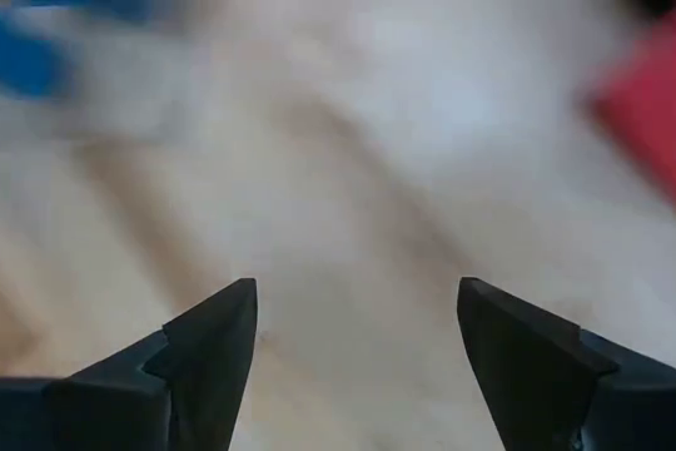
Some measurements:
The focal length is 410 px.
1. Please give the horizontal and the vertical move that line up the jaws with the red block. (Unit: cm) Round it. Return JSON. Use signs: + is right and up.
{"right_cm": 9, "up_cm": 5}
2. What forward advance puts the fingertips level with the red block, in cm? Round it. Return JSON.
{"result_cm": 3}
